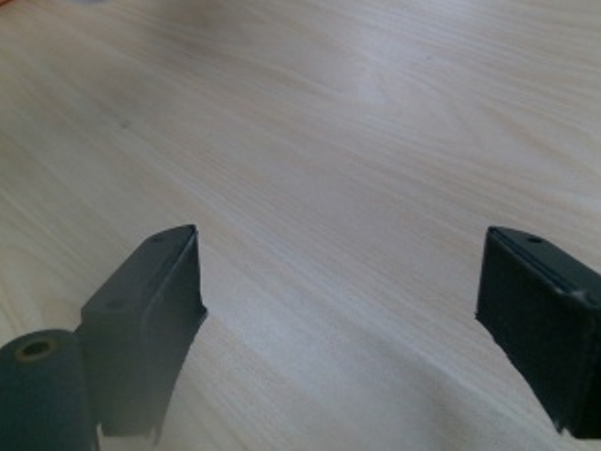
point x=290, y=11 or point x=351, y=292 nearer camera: point x=351, y=292
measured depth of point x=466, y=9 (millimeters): 253
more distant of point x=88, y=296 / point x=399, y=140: point x=399, y=140
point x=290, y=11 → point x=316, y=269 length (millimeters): 188
